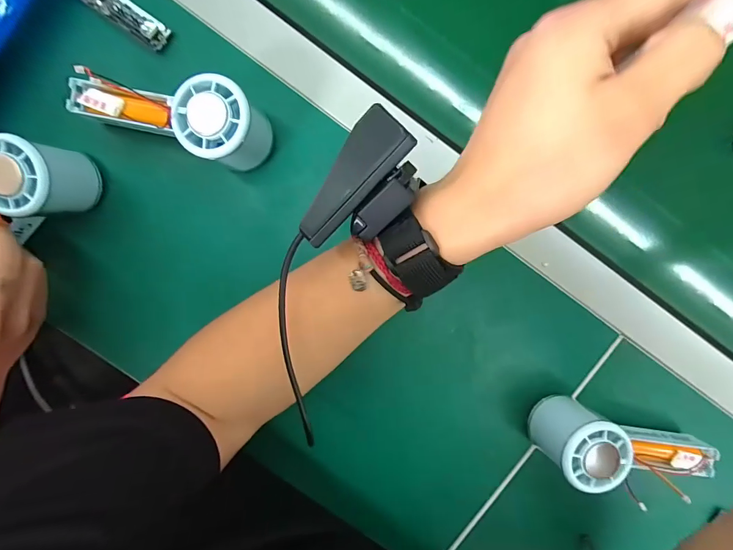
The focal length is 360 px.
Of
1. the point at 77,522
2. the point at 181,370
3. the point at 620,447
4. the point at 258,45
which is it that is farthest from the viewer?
the point at 258,45

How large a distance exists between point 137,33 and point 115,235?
172mm

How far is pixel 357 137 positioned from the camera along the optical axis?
171 millimetres

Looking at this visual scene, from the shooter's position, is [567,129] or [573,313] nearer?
[567,129]

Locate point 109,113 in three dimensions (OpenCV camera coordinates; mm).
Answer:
(-200, -125, 278)

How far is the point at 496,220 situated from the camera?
16.4 centimetres

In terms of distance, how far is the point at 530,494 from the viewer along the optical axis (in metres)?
0.415

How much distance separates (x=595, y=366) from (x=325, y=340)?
0.262 m

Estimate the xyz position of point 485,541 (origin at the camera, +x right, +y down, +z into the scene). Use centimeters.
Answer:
(13.5, 30.2, 40.5)

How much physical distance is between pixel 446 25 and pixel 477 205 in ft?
3.357

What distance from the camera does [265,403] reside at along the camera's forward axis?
26.0 cm

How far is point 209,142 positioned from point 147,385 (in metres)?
0.173

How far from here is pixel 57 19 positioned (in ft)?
0.946

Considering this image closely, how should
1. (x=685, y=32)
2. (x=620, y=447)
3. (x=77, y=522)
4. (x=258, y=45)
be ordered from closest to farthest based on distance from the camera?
(x=685, y=32) → (x=77, y=522) → (x=620, y=447) → (x=258, y=45)

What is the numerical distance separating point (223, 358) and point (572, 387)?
30.3 cm

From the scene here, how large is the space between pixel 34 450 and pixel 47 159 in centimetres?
19.8

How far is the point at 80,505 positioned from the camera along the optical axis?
0.163 meters

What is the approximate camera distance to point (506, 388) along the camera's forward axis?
34.3 cm

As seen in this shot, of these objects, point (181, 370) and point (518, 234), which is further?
point (181, 370)

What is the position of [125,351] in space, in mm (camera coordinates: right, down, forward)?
(-229, 73, 340)

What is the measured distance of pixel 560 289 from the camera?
32.0cm

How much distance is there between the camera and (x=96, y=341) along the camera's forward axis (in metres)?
0.330
